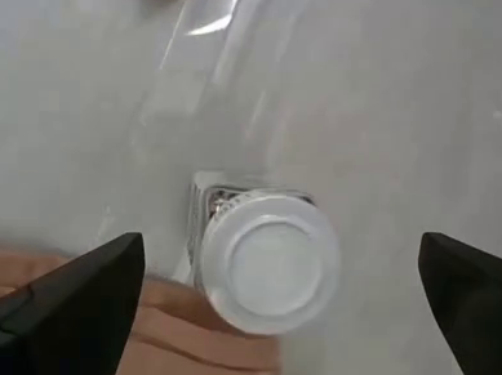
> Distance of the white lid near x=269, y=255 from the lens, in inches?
5.0in.
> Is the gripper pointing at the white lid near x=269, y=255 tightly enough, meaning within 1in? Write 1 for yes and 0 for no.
1
